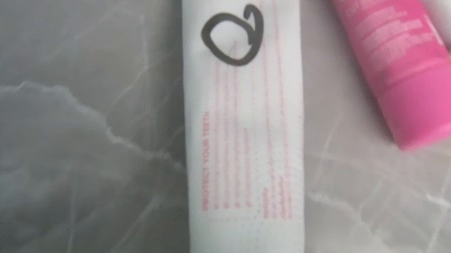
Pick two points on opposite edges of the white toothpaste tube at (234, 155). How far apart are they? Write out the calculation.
True span ≈ 3.3 cm
Opposite edges: (186, 157), (302, 154)
Span in the image = √((302 − 186)² + (157 − 154)²) = 116 px
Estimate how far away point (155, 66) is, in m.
0.126
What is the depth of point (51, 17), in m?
0.123
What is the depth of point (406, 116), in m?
0.117
